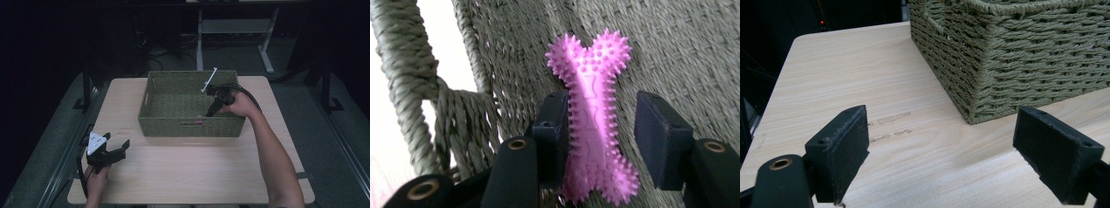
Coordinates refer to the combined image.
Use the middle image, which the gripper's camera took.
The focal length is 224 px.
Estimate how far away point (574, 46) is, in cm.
14.4
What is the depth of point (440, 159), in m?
0.068
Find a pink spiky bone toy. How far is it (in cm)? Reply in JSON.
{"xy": [594, 122], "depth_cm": 13.9}
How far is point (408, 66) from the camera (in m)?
0.072
